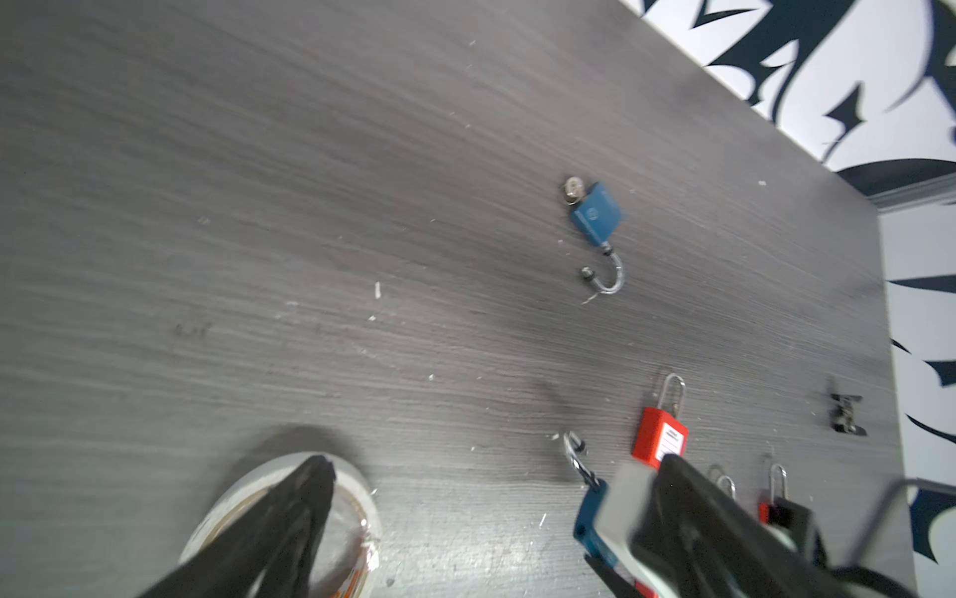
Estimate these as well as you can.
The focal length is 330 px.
[request] In terms of the image's left and right, which way does the tape roll seen at (x=353, y=512) go to reach the red plastic-bodied padlock seen at (x=662, y=434)?
[reply] right
[request] Moving the small blue padlock seen at (x=595, y=215) toward the tape roll seen at (x=353, y=512): is that a move to the left or to the right in this view?
[reply] left
[request] To get the small blue padlock seen at (x=595, y=215) to the red plastic-bodied padlock seen at (x=662, y=434), which way does it have to go in the frame: down or up?
[reply] down
[request] Which direction on screen, down or up, brings the tape roll seen at (x=353, y=512) to the small blue padlock seen at (x=595, y=215)?
[reply] up
[request] Tell me whether the small blue padlock seen at (x=595, y=215) has to head closer to the camera or farther from the camera to reach the tape roll seen at (x=353, y=512).
[reply] closer
